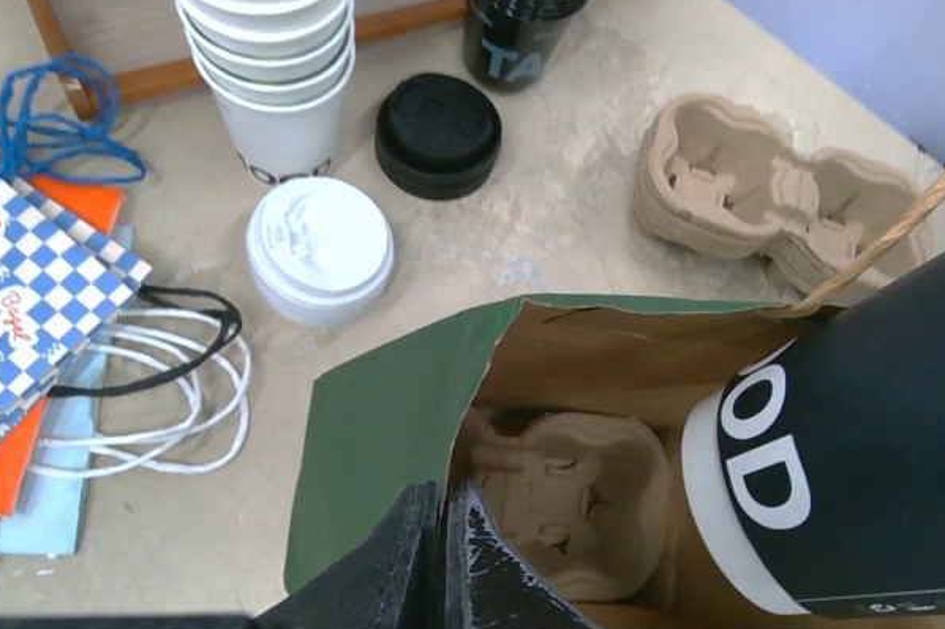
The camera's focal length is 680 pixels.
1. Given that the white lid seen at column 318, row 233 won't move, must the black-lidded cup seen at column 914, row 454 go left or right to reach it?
left
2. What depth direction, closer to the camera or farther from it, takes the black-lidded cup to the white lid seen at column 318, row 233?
farther
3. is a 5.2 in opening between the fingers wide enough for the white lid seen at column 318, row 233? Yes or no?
yes
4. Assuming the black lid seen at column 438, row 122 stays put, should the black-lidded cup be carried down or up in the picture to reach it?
up
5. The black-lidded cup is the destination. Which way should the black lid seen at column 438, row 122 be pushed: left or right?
right
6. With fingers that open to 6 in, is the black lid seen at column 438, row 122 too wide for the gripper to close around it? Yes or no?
no
